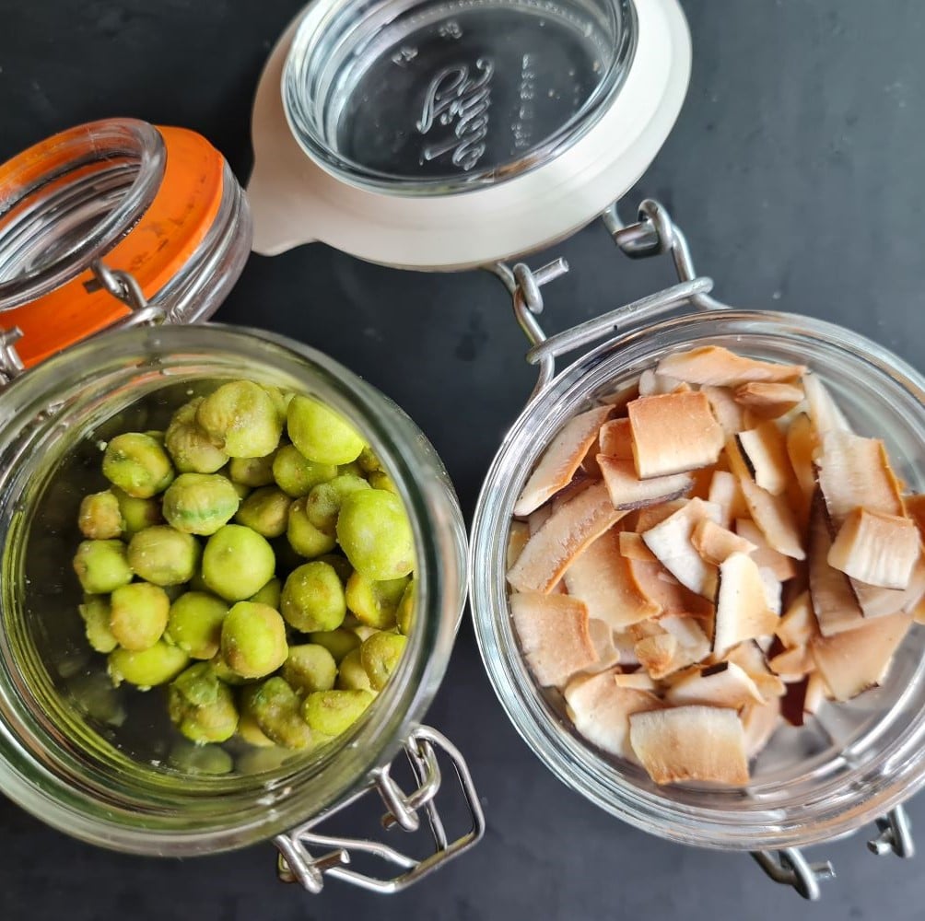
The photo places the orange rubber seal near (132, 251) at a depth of 0.232 meters.
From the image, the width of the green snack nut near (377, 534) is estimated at 0.012 meters.
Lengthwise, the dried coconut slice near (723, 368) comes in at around 0.028 meters.
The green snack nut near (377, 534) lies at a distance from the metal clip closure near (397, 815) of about 0.050 meters.
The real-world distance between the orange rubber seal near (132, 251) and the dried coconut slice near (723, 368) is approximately 0.116 meters.
